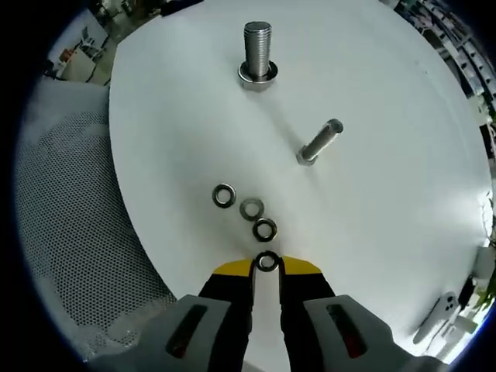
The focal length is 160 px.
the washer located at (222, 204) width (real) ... 1.9 centimetres.
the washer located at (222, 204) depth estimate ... 13.0 centimetres.
